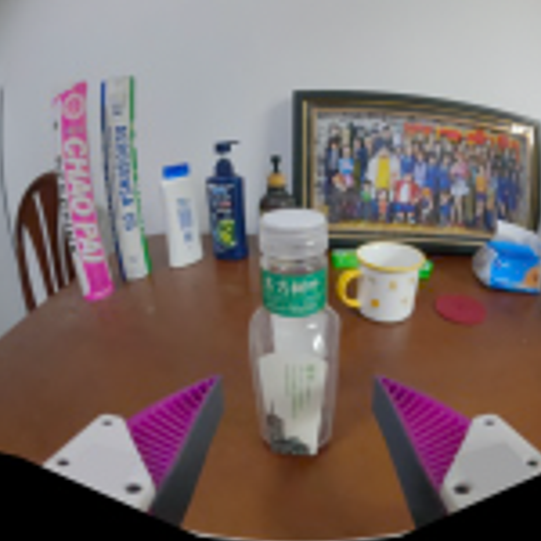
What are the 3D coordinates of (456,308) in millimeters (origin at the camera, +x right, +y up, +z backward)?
(285, -61, -425)

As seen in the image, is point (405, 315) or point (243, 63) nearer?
point (405, 315)

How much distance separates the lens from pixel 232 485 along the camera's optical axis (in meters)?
0.217

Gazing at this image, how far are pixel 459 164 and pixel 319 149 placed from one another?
0.313 m

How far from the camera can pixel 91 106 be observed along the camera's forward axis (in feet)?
2.301

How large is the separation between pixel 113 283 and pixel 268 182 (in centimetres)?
36.0

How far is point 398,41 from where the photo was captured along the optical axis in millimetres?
536

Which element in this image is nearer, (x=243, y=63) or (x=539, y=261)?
(x=539, y=261)

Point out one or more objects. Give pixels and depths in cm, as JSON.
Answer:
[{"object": "dark blue pump bottle", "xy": [225, 207], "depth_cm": 59.1}, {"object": "round brown wooden table", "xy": [113, 366], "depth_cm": 35.6}, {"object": "white plastic bottle", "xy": [182, 218], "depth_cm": 58.7}, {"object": "green cap", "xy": [344, 261], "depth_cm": 57.4}]

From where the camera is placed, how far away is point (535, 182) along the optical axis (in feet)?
1.671

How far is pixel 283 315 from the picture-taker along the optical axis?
0.187 meters

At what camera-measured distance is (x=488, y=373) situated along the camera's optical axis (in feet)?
0.963

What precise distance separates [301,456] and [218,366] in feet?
0.507

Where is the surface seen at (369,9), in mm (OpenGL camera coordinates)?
(212, 609, -510)

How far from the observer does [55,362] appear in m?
0.352

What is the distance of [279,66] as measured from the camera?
0.612 metres

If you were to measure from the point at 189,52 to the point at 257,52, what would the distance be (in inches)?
6.94

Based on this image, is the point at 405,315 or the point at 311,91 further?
the point at 311,91
